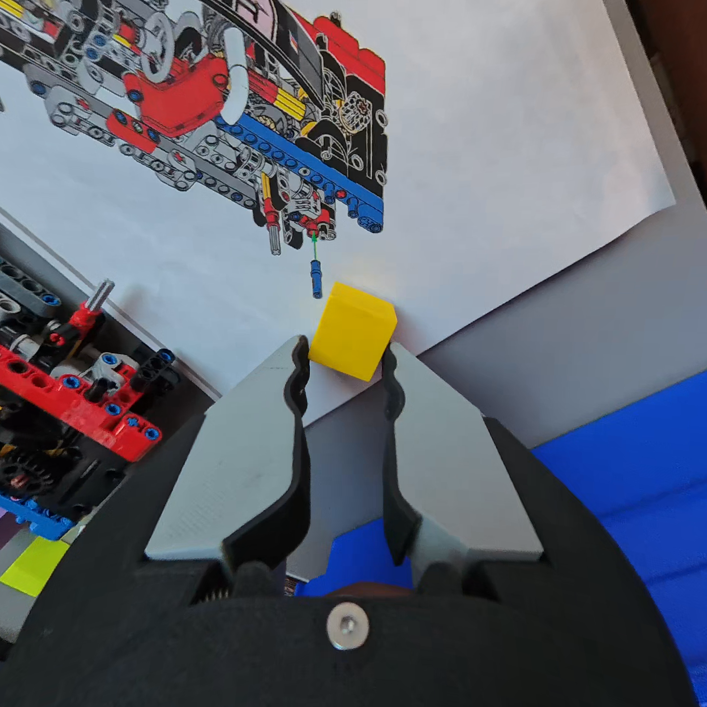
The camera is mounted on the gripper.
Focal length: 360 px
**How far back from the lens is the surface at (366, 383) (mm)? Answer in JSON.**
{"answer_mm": 169}

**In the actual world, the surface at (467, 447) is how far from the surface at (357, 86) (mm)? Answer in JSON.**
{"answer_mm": 114}

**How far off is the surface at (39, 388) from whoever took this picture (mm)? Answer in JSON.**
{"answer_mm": 124}

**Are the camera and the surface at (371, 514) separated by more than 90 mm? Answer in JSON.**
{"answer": true}

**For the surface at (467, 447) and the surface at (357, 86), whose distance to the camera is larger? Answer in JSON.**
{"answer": "surface at (357, 86)"}

